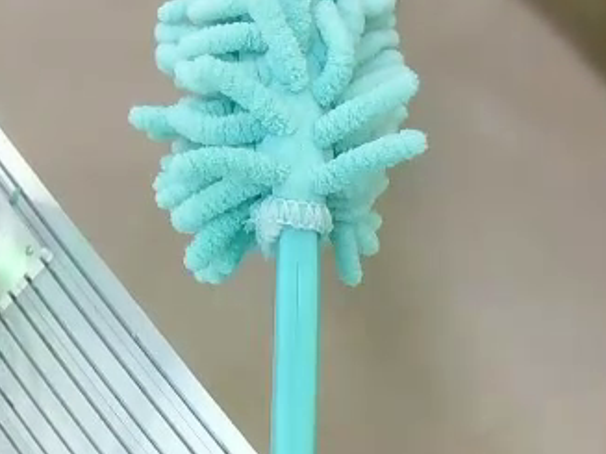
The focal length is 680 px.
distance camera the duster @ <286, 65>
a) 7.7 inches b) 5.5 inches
b) 5.5 inches

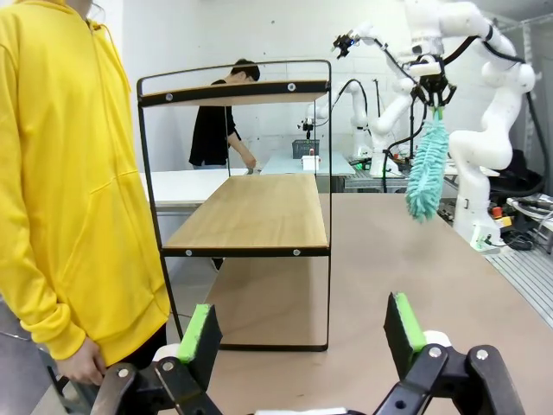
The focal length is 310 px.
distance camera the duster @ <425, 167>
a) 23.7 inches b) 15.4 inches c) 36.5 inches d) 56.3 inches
a) 23.7 inches

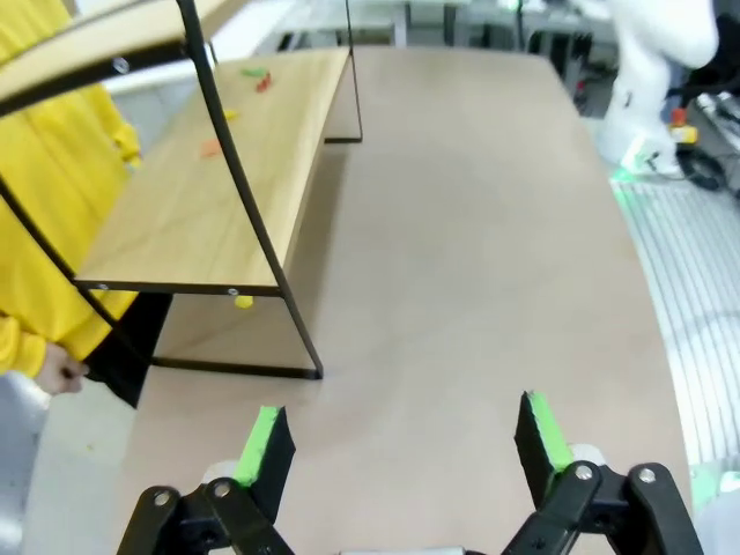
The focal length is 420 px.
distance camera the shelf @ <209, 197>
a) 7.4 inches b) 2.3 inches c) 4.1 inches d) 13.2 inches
d) 13.2 inches

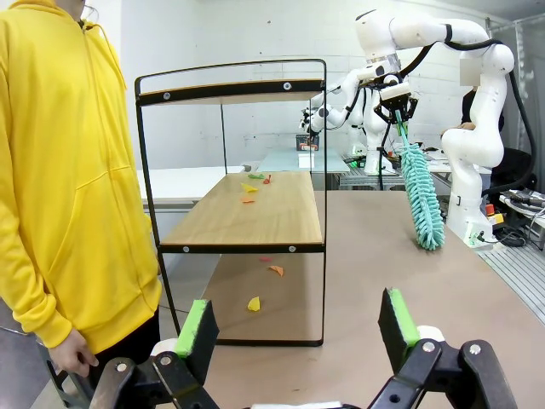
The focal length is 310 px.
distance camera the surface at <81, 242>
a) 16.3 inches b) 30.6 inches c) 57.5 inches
a) 16.3 inches

